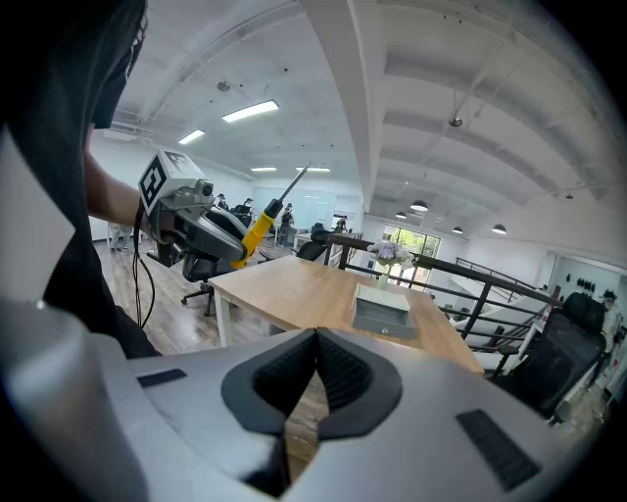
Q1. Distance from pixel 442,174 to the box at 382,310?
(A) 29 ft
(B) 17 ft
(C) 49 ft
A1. (B) 17 ft

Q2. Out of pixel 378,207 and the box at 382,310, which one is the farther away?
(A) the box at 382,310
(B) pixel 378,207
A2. (B) pixel 378,207

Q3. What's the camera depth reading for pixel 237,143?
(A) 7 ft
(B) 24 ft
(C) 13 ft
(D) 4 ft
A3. (C) 13 ft

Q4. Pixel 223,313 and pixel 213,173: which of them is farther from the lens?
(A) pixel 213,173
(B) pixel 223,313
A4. (A) pixel 213,173

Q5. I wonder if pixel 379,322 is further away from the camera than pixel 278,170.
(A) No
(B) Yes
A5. (A) No

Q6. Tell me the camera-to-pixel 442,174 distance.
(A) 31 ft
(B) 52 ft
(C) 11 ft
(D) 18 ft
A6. (C) 11 ft

